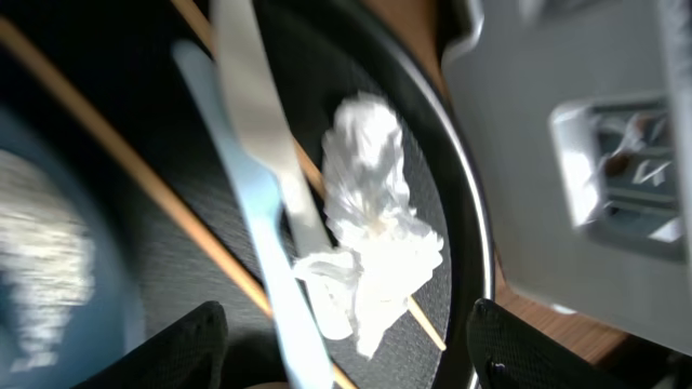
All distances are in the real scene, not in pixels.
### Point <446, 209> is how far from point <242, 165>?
109 mm

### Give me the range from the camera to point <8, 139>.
128 mm

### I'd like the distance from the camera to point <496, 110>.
165 mm

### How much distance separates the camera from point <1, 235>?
128 mm

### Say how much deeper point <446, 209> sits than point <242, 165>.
45 mm

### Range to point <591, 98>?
127 mm

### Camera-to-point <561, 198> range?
156 mm

